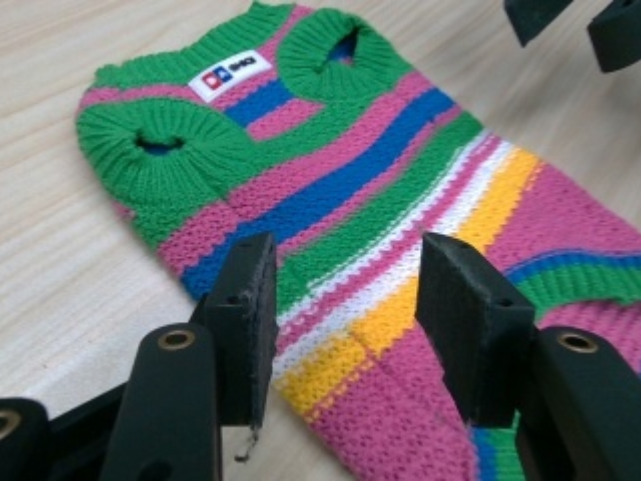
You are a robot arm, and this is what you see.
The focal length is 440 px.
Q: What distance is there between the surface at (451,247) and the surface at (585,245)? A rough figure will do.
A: About 0.13 m.
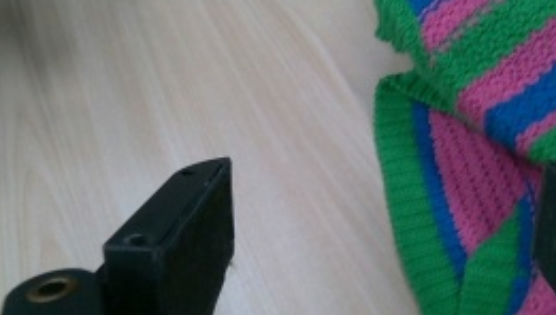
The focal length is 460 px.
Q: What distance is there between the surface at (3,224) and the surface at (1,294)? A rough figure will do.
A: About 0.04 m.
